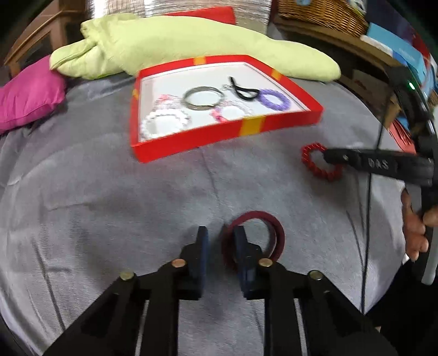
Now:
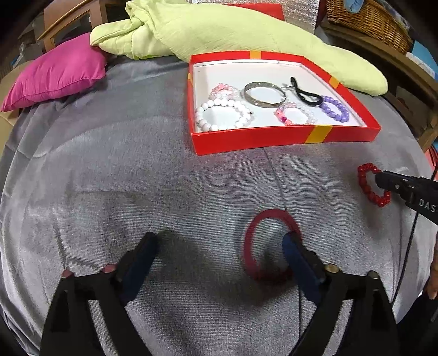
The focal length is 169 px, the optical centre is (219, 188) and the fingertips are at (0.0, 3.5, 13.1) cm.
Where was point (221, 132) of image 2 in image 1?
[157, 139]
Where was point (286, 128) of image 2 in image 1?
[216, 126]
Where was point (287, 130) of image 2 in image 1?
[218, 127]
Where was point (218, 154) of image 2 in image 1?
[158, 160]
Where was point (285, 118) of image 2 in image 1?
[220, 117]
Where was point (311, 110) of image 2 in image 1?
[248, 105]
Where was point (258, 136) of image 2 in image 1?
[191, 137]
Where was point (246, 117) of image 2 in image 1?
[183, 122]
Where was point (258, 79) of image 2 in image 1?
[198, 84]
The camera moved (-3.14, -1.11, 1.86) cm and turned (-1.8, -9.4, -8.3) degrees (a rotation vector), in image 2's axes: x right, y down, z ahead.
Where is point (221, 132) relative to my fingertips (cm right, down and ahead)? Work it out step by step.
In image 1: (157, 139)
Lens distortion: too large to triangulate
Estimated depth: about 14.2 cm
Right of the camera: about 0.3 cm
Down from the camera: about -4.9 cm
Offset = (right, down, depth) - fingertips = (0.3, -4.9, 14.2) - (0.0, 3.5, 13.1) = (0.3, -8.4, 1.1) cm
Is that point where the fingertips would close? no
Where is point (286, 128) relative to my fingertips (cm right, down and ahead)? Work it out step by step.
In image 1: (216, 126)
Lens distortion: too large to triangulate
Estimated depth: about 14.4 cm
Right of the camera: about 6.4 cm
Down from the camera: about -5.7 cm
Offset = (right, down, depth) - fingertips = (6.4, -5.7, 14.4) - (0.0, 3.5, 13.1) = (6.4, -9.2, 1.3) cm
Is that point where the fingertips would close? no
